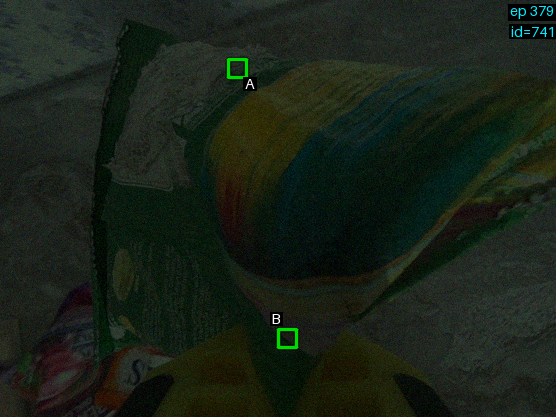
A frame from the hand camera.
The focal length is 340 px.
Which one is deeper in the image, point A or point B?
Point A.
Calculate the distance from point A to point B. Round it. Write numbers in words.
Seven centimetres.
